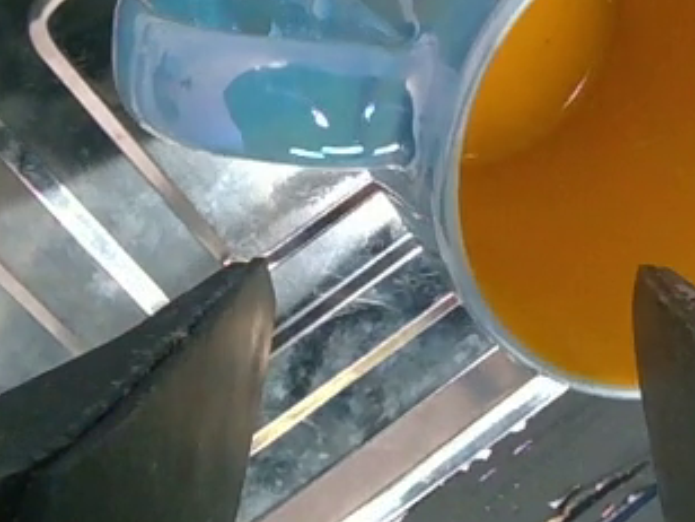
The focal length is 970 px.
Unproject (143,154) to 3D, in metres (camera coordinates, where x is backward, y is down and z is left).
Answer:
(-0.244, -0.026, 0.049)

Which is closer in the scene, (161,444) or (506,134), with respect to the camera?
(161,444)

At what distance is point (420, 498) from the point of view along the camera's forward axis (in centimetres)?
30.9

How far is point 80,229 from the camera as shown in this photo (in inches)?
9.77

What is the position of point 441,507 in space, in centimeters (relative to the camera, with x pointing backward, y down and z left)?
(-31.3, 7.7, -3.1)

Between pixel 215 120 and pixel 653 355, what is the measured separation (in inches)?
2.75

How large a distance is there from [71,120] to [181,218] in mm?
36

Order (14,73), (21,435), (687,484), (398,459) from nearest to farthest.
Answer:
1. (21,435)
2. (687,484)
3. (14,73)
4. (398,459)

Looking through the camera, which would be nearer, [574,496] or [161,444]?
[161,444]

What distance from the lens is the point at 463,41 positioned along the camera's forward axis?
13.0cm

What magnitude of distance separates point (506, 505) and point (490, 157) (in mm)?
132

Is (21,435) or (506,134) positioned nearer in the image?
(21,435)

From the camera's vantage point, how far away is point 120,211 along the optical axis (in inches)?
9.78

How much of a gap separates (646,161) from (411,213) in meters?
0.08

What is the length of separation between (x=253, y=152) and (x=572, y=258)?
0.246ft

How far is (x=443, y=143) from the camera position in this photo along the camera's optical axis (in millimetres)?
131

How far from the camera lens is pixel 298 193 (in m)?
0.26

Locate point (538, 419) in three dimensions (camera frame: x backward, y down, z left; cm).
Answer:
(-30.6, 4.9, -6.1)

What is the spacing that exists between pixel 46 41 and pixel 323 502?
0.15m

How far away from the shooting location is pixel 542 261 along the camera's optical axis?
18.8 cm

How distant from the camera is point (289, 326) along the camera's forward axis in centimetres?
27.3

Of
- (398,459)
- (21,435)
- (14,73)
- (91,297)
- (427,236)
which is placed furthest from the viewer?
(398,459)

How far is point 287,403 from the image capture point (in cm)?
28.3
